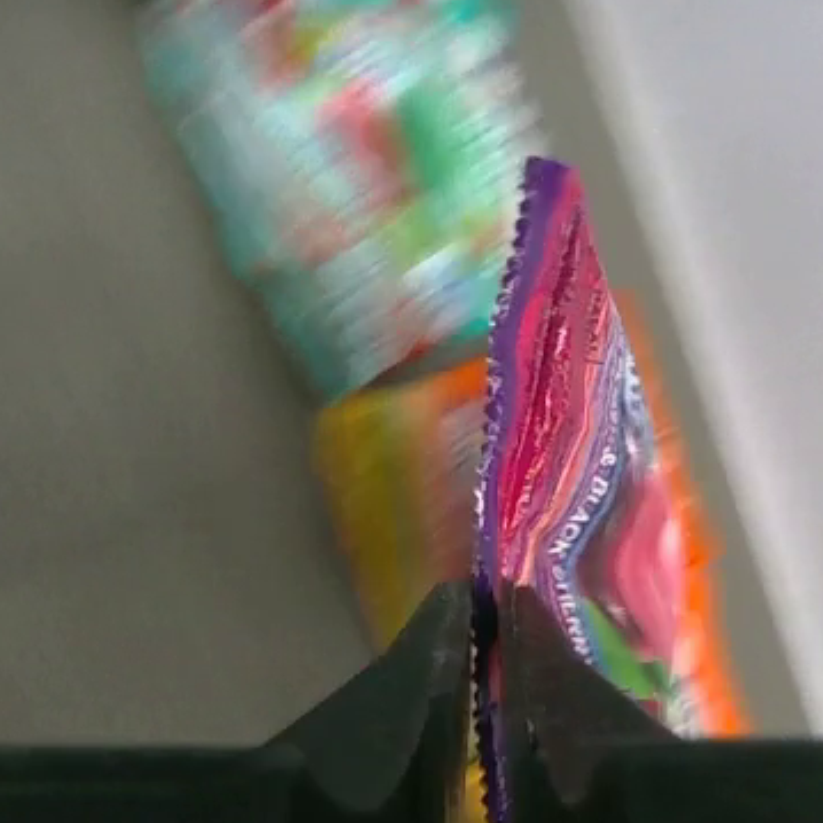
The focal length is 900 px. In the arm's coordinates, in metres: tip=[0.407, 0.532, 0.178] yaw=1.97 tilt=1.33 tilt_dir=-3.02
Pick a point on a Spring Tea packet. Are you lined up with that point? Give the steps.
Spring Tea packet: pixel (590, 521)
Where the gripper would land if it went straight down: (107, 675)
Gap right in the picture ≈ 0.024 m
Gap up in the picture ≈ 0.017 m
Picture right, in the arm's axes = (cos(yaw), sin(yaw)) = (cos(1.97), sin(1.97)) = (-0.389, 0.921)
Picture up, in the arm's axes = (-sin(yaw), cos(yaw)) = (-0.921, -0.389)
Move = gap right × picture right + gap up × picture up = 0.024 × (-0.389, 0.921) + 0.017 × (-0.921, -0.389) = (-0.025, 0.015) m
Goal = tip + move = (0.407, 0.532) + (-0.025, 0.015) = (0.382, 0.547) m
Length of the move = √((-0.025)² + 0.015²) = 0.029 m
Lined up (within 0.02 m)? 0.029 ≥ 0.02, so no
